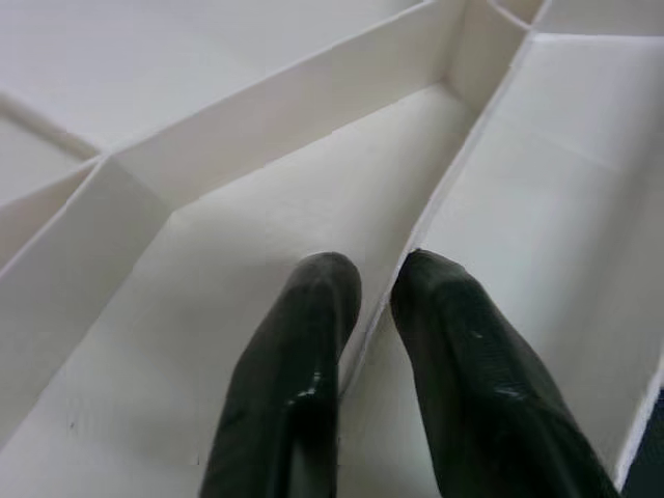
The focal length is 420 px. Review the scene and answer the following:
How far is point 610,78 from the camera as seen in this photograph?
0.466 feet

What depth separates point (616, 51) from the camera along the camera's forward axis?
144 millimetres

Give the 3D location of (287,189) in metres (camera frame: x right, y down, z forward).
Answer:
(-0.016, -0.019, 0.137)

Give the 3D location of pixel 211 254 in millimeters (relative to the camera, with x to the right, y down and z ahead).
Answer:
(-40, 3, 132)

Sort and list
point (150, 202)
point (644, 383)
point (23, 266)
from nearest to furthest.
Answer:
point (644, 383) < point (23, 266) < point (150, 202)

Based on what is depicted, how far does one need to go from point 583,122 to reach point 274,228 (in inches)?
4.13

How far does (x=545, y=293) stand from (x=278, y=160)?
0.293 ft

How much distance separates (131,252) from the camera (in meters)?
0.131

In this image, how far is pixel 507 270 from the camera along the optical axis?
11.7 centimetres

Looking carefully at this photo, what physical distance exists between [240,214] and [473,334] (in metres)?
0.092

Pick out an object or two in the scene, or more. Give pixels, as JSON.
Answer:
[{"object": "rib", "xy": [441, 198]}]

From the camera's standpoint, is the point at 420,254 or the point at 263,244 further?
the point at 263,244

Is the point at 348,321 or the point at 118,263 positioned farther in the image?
the point at 118,263

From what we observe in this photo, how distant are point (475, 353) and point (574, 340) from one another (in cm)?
5.8

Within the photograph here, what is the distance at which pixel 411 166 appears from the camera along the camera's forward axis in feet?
0.459

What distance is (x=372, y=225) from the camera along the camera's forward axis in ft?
0.424

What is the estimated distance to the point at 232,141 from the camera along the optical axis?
12.5 cm

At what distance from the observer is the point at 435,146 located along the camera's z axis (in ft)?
0.472
